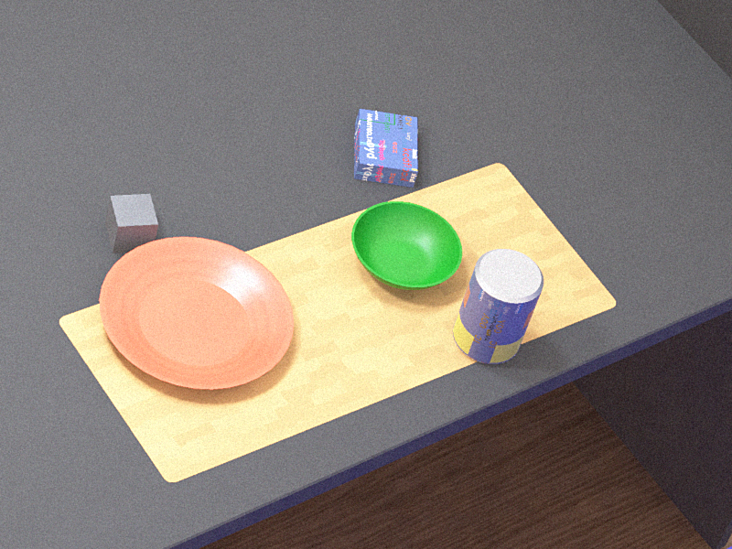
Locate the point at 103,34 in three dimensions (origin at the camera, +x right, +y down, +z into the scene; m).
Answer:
(-0.299, -0.274, 2.953)

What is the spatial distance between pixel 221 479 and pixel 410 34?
712mm

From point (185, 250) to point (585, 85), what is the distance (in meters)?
0.587

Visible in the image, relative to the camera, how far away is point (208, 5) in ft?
9.906

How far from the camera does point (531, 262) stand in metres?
2.706

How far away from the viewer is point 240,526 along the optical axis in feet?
8.438

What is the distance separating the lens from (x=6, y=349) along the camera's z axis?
263.0cm

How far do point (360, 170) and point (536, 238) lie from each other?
0.211 metres

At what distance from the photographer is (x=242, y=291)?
2.734 metres

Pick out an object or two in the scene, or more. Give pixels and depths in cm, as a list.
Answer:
- bowl (406, 245): 283.0 cm
- plate (196, 313): 270.6 cm

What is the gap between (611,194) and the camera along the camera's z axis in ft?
9.689

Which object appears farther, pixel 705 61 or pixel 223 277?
pixel 705 61

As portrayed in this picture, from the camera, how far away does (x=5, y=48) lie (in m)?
2.905

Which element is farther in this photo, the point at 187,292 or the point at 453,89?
the point at 453,89

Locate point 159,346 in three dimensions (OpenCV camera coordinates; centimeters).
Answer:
(-21.3, 7.4, 266.7)

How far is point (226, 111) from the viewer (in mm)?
2913

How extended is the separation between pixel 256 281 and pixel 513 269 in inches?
10.75

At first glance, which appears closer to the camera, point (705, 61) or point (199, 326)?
point (199, 326)
